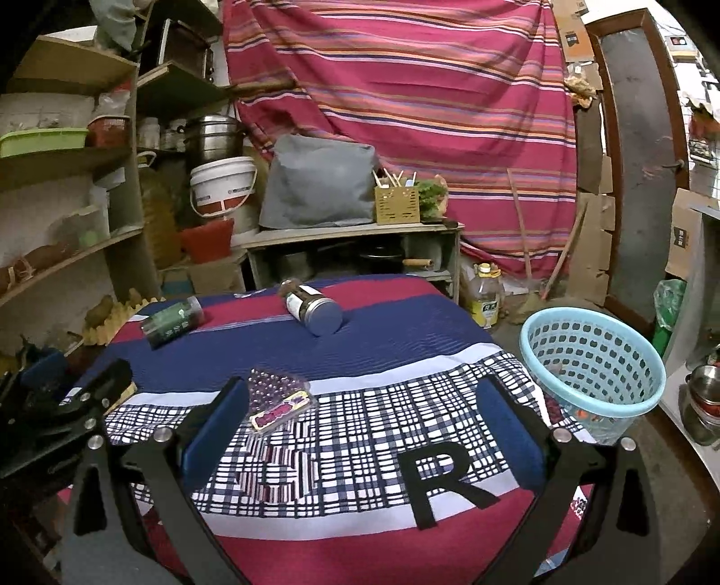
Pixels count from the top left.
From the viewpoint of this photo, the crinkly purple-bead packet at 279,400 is 281 mm away.
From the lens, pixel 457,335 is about 367 mm away.
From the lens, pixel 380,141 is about 1122 mm away.
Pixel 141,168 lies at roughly 730 mm from the camera.
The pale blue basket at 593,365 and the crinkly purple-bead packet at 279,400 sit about 514 mm from each other.
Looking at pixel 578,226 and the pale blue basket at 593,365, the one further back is pixel 578,226.
